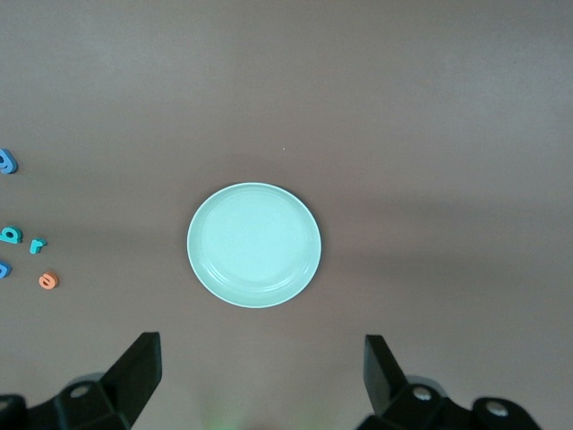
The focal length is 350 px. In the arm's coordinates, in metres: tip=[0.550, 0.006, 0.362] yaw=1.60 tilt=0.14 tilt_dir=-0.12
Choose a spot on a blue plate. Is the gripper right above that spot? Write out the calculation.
Blue plate: at (253, 237)
Spot straight below the gripper: (283, 196)
Gap right in the image ≈ -0.047 m
Gap up in the image ≈ -0.066 m
Image right, in the arm's axes = (cos(yaw), sin(yaw)) = (cos(1.60), sin(1.60)) = (-0.029, 1.000)
Image up, in the arm's axes = (-sin(yaw), cos(yaw)) = (-1.000, -0.029)
Move = gap right × image right + gap up × image up = -0.047 × (-0.029, 1.000) + (-0.066) × (-1.000, -0.029) = (0.067, -0.045) m
Goal = tip + move = (0.550, 0.006) + (0.067, -0.045) = (0.617, -0.039) m
Length of the move = √(0.067² + (-0.045)²) = 0.081 m
Lined up (within 0.02 m)? 0.081 ≥ 0.02, so no
